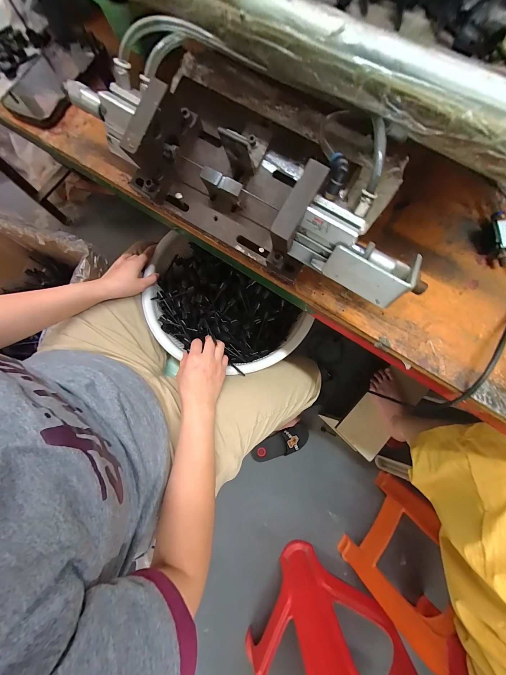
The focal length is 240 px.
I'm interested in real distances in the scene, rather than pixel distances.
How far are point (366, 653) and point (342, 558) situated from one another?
1.197 ft

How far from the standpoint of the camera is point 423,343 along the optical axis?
0.295 meters

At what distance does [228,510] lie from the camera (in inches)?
35.15

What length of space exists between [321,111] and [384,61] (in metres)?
0.140

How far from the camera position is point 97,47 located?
379mm

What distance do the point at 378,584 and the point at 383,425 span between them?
0.432 m

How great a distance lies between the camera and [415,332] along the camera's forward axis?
0.297 meters

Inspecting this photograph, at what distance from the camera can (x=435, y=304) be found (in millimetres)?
303

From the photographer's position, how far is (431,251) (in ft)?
1.034

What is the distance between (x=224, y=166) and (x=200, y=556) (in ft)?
1.528

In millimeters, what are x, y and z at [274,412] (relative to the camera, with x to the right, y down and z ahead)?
(39, 138, 440)

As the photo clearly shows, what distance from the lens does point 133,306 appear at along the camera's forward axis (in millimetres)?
477

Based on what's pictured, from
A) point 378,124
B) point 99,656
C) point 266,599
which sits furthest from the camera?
point 266,599

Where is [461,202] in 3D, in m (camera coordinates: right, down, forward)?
(0.284, -0.184, 0.327)

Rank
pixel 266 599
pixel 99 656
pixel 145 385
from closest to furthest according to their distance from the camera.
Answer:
1. pixel 99 656
2. pixel 145 385
3. pixel 266 599

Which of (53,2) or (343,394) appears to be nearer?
(53,2)

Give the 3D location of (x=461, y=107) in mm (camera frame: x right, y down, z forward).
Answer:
(160, -177, 185)

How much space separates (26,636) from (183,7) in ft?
1.568

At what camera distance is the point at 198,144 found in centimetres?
29.6

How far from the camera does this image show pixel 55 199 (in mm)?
1157

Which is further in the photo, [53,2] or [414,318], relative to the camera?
[53,2]

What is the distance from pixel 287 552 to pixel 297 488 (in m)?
0.204

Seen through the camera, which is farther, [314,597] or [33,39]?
[314,597]
